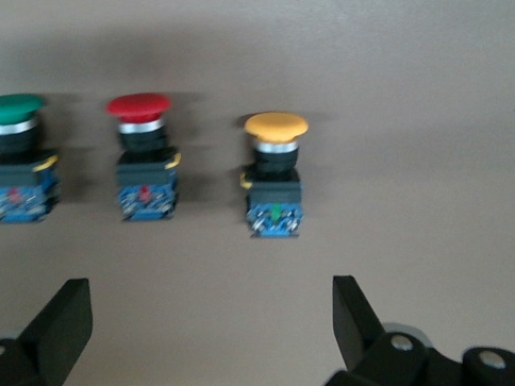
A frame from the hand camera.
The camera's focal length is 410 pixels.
do i go right to grab the yellow button @ column 272, row 127? Return a boolean. Answer: true
Quick one: lateral offset from the jaws to the red-capped button @ column 135, row 108 in m? Tell me briefly. Answer: For the red-capped button @ column 135, row 108: 0.049m to the left.
how far ahead of the gripper tips is the yellow button @ column 272, row 127 along its axis
I need it in m. Tell me briefly. Answer: 0.100m more.
Compute the up-down displacement of the yellow button @ column 272, row 127 from the gripper's pointing axis in the gripper's own frame. I need it in m. Tell me briefly. Answer: Estimate: 0.053m up.
